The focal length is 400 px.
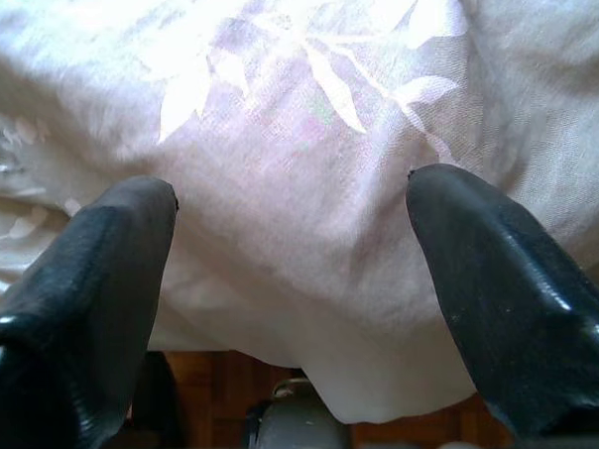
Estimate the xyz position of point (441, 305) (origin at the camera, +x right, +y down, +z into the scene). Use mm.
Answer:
(31, 18, 89)

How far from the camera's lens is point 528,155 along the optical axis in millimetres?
131

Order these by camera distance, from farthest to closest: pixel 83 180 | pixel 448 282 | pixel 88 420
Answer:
1. pixel 83 180
2. pixel 448 282
3. pixel 88 420

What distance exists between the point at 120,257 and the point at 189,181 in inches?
3.23

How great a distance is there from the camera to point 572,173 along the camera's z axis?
0.426 feet

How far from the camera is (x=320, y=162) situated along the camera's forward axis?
13.4 centimetres

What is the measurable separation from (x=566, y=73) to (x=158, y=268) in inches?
5.41

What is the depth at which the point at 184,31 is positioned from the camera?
0.145m

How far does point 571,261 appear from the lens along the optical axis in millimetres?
62

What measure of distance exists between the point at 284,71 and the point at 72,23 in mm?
88

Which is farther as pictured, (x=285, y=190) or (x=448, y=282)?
(x=285, y=190)

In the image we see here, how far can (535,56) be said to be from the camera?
129mm

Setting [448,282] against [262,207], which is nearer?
[448,282]

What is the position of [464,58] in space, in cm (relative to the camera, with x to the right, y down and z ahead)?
(5.1, -5.2, 12.4)

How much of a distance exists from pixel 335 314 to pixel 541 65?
0.111m

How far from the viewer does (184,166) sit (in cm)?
14.3

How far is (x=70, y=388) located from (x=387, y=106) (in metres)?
0.111

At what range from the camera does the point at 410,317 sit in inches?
5.76

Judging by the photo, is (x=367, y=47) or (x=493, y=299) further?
(x=367, y=47)

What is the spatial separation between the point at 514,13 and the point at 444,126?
4.5 centimetres

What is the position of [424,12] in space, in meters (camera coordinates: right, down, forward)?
(0.040, -0.067, 0.126)

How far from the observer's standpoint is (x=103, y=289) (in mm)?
60

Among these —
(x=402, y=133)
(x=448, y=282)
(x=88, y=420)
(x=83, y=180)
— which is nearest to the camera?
(x=88, y=420)
